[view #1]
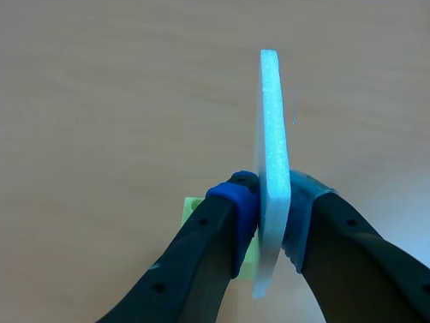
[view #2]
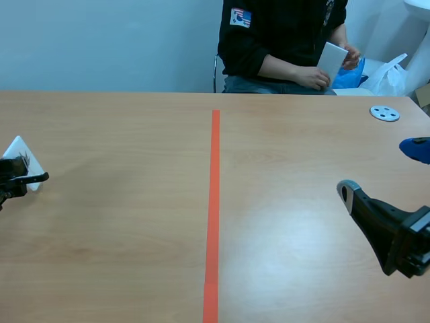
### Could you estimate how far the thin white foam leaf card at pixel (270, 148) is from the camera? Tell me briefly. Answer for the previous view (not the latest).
About 4 in from the camera.

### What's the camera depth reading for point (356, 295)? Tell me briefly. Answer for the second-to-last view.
3 in from the camera.

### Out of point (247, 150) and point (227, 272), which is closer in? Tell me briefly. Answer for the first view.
Going with point (227, 272).

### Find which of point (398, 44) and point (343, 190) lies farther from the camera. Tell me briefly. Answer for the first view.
It would be point (398, 44).

